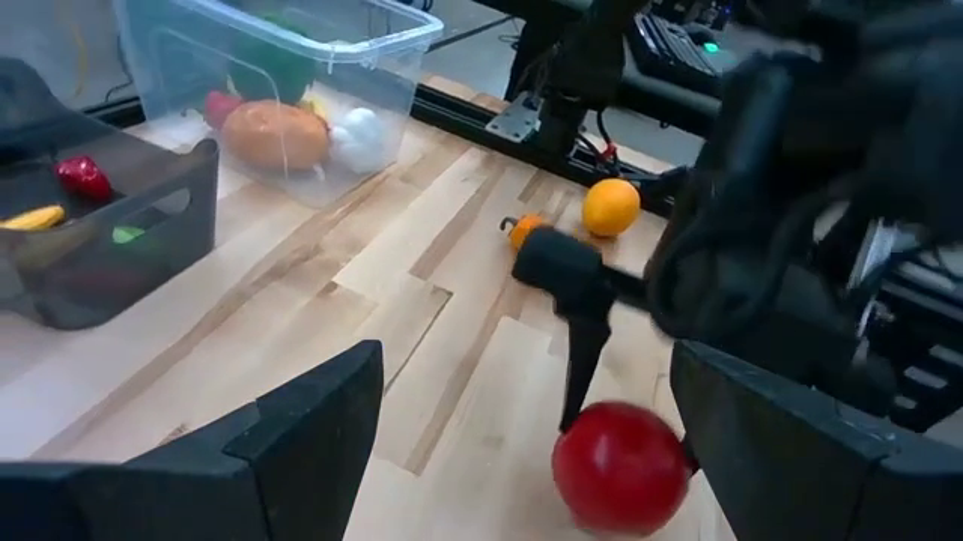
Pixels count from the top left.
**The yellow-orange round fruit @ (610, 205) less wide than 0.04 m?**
no

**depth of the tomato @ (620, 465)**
24 cm

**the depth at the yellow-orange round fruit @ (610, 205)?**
50 cm

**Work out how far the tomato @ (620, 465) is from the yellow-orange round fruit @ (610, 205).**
32 cm

